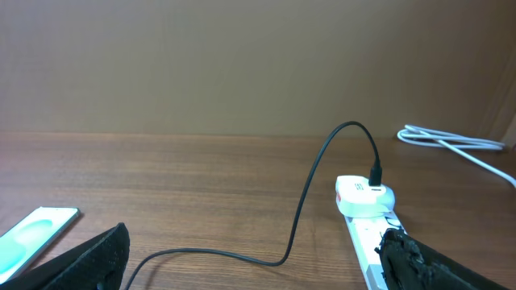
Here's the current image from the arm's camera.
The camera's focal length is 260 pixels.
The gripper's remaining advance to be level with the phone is 17.5 centimeters.
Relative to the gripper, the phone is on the left.
